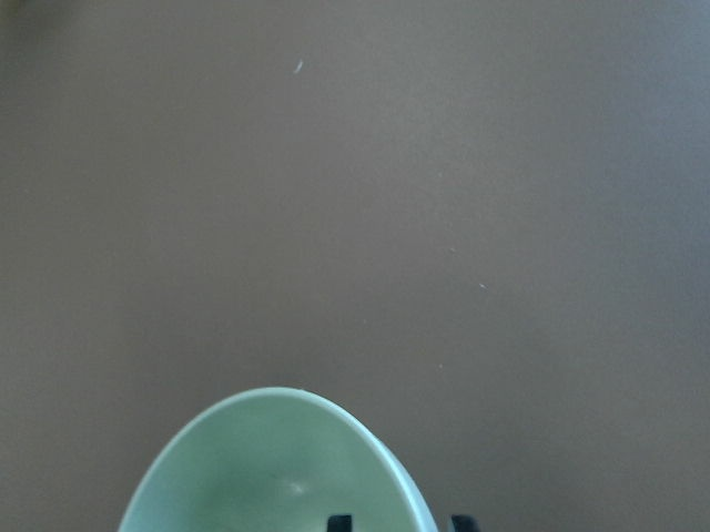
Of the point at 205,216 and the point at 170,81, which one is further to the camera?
the point at 170,81

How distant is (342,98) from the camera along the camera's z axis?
0.322 metres

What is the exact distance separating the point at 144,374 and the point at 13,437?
8.4 cm

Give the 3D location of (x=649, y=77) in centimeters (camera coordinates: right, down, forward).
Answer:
(15.8, -10.1, 27.5)

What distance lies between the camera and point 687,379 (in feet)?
0.703

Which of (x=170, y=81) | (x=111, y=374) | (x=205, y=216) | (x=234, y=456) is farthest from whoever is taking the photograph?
(x=170, y=81)

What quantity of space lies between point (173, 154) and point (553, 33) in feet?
0.812

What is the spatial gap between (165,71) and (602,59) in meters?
0.291

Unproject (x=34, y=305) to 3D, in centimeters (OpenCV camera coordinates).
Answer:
(-19.9, 2.5, 31.7)

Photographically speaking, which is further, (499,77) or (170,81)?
(170,81)

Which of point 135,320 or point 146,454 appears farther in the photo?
point 135,320

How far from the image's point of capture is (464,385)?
23.6 centimetres

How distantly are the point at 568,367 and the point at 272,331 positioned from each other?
0.477ft

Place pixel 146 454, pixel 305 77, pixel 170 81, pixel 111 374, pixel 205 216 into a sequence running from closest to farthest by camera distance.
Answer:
pixel 146 454
pixel 111 374
pixel 205 216
pixel 305 77
pixel 170 81

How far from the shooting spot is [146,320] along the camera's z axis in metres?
0.293

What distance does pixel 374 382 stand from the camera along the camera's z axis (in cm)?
24.7

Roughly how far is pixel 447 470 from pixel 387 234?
0.397 ft

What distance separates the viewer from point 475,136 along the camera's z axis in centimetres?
28.7

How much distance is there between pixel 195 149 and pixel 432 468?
0.242 meters

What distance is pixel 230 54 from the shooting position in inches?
14.28

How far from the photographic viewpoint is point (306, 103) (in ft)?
1.075

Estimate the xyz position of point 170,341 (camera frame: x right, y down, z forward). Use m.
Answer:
(-0.103, 0.043, 0.284)

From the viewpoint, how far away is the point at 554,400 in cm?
22.3
